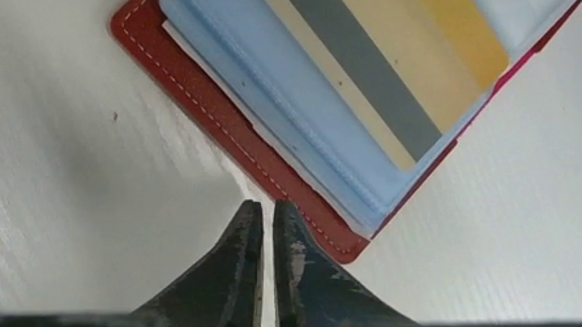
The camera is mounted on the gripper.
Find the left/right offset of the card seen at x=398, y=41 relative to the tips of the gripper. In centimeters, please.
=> Right by 3.9 cm.
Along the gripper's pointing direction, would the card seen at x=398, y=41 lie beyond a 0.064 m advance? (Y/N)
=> N.
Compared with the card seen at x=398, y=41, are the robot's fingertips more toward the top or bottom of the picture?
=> Bottom.
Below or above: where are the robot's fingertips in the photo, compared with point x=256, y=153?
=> Below.
